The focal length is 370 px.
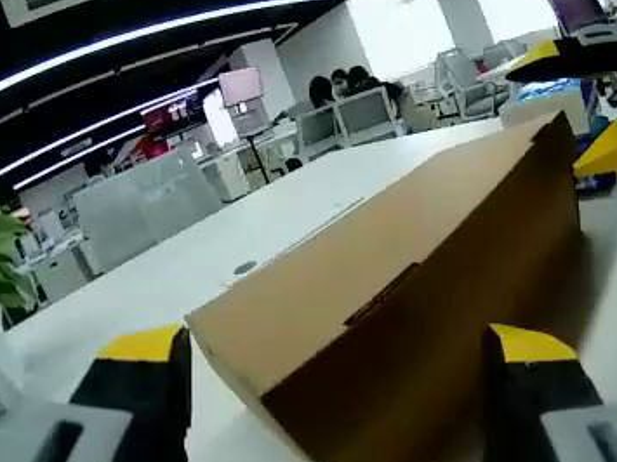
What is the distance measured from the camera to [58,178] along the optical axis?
470.3cm

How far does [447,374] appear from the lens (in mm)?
164

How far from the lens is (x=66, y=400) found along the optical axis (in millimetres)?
351

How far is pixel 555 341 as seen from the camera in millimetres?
88

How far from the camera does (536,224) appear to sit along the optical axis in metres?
0.209

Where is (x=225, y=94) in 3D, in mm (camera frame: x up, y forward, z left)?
(1360, 3457, 865)

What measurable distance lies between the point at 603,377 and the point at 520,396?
5.83 inches

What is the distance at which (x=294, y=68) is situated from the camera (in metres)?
5.940

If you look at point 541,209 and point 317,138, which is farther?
point 317,138

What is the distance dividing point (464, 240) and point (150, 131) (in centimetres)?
356.7

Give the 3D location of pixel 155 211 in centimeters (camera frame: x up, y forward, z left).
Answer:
(5.1, 109.5, 48.8)

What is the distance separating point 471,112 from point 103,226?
2539 millimetres

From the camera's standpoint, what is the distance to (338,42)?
17.125ft

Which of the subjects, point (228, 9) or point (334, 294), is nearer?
point (334, 294)

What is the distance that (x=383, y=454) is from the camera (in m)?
0.145

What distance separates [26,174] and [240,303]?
6110mm

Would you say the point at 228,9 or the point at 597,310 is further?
the point at 228,9

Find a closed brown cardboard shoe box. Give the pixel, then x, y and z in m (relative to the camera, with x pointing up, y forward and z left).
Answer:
(416, 273), at (-0.018, 0.147, -0.044)
